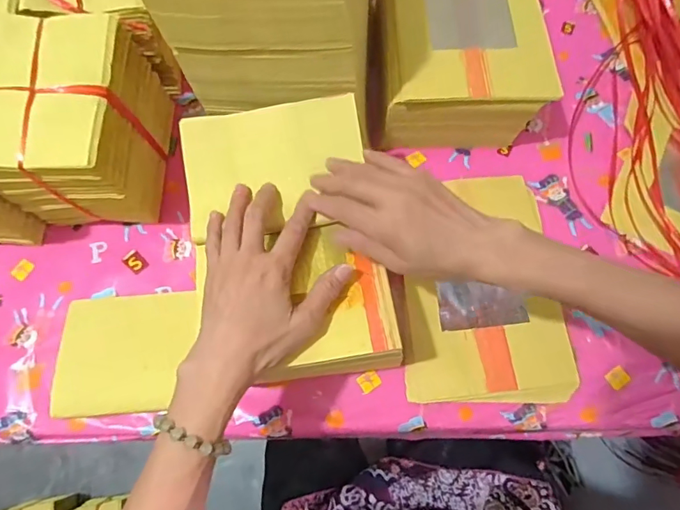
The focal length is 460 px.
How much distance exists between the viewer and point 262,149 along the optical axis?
1.365 ft

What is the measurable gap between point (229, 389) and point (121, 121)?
0.275m

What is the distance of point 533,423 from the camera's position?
0.448m

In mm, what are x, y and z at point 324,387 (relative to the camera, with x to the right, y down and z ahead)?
(-15, 133, 466)

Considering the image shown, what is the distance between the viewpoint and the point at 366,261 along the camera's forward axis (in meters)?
0.395

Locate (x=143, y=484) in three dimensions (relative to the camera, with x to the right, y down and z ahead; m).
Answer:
(-0.127, 0.148, 0.306)

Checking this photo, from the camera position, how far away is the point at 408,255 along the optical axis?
1.127 feet

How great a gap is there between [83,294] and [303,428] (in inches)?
10.70

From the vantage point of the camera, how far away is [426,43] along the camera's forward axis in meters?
0.477

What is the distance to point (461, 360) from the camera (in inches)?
17.78

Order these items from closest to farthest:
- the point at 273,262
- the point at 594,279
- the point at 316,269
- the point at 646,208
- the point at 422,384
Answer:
1. the point at 594,279
2. the point at 273,262
3. the point at 316,269
4. the point at 422,384
5. the point at 646,208

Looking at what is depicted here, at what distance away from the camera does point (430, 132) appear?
1.677 ft

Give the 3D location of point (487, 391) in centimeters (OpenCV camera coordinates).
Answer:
(14.4, 13.2, 44.7)

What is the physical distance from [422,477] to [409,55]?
51.1 cm

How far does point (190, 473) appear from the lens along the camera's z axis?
0.995 ft

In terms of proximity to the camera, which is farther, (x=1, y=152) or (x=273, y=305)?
(x=1, y=152)

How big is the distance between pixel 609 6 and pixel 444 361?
0.527 metres

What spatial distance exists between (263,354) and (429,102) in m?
0.301

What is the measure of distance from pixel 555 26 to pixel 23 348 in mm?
743

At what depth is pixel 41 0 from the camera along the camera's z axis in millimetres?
443

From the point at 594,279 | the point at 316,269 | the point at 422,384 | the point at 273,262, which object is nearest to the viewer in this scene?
the point at 594,279

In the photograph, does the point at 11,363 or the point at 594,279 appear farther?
the point at 11,363

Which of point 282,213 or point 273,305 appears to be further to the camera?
point 282,213
